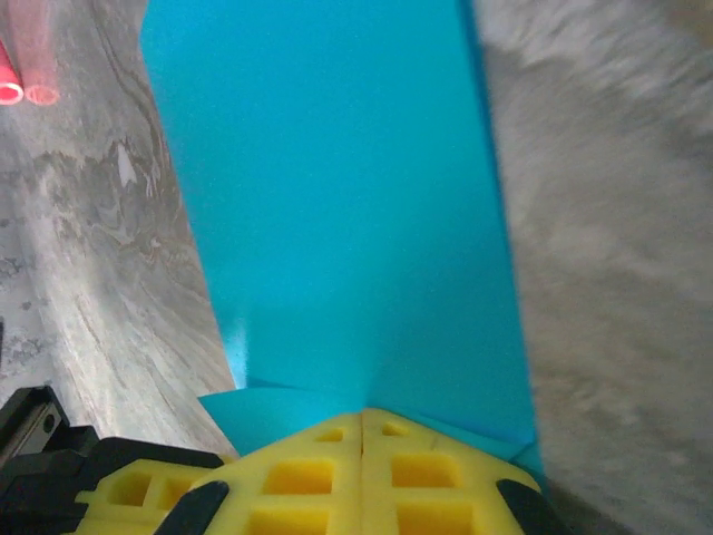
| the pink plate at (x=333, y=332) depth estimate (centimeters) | Not found. |
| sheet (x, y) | (x=345, y=201) |
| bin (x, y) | No bin in this image. |
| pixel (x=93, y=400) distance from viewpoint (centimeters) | 40.7 |
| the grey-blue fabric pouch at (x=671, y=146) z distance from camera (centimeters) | Grey-blue fabric pouch not visible. |
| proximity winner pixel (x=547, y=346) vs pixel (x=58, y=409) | pixel (x=547, y=346) |
